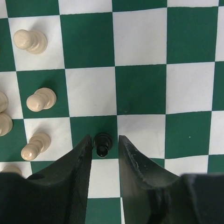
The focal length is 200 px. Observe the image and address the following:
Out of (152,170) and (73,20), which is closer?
(152,170)

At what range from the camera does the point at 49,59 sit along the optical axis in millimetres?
147

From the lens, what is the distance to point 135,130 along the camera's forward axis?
160 millimetres

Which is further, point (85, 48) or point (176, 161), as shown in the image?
point (176, 161)

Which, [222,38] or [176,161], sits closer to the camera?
[222,38]

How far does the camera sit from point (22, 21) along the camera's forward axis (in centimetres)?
14.1

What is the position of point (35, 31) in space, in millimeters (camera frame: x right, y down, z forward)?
(-53, -56, 139)

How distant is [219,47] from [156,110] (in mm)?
63

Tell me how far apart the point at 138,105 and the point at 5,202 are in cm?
13.2

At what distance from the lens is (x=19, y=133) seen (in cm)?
16.0

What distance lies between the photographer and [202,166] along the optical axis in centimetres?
16.8

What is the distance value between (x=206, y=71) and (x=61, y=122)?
116 millimetres

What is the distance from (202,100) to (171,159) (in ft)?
0.174

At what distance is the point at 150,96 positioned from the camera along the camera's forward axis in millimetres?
154

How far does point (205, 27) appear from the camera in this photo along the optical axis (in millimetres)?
143

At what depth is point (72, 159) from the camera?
0.307ft

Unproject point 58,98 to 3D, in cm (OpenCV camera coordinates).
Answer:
(-4.1, -1.0, 15.4)
